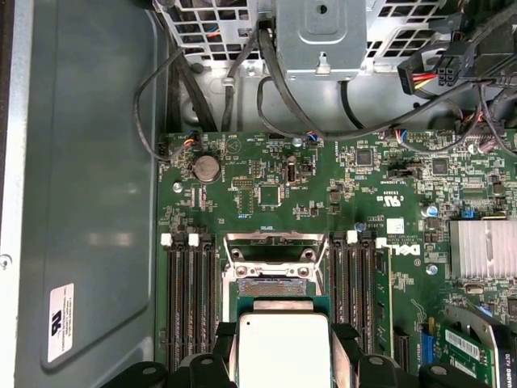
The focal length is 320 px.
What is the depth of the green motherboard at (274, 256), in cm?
24.4
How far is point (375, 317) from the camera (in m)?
0.235
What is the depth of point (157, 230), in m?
0.251
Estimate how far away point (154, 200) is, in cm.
25.0
